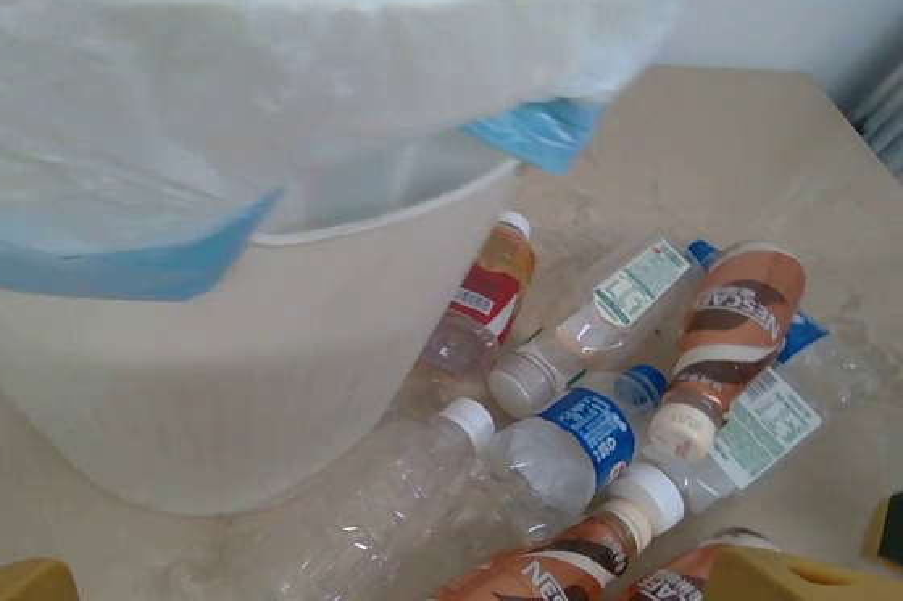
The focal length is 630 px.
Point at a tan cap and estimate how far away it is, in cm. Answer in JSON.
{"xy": [682, 432], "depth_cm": 33.9}
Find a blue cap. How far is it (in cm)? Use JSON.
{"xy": [647, 376], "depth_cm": 39.9}
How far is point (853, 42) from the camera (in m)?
0.698
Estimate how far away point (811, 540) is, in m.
0.400
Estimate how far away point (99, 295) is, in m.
0.132
